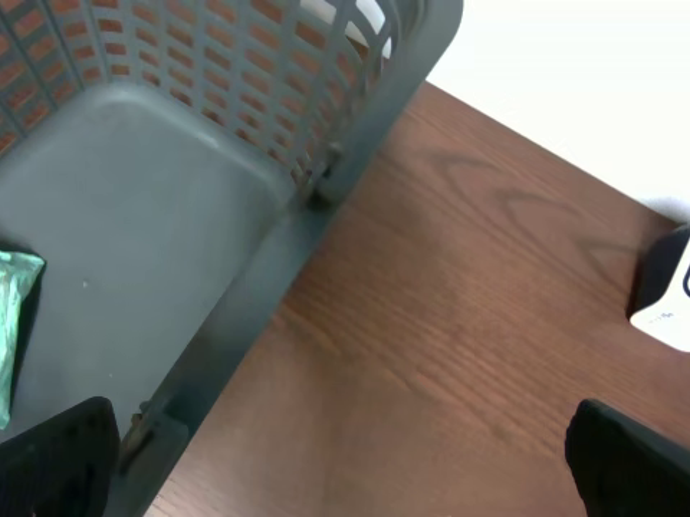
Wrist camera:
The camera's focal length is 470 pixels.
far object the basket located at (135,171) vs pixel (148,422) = the basket located at (135,171)
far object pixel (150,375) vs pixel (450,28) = pixel (150,375)
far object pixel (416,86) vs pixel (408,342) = pixel (408,342)
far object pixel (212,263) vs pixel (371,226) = pixel (371,226)
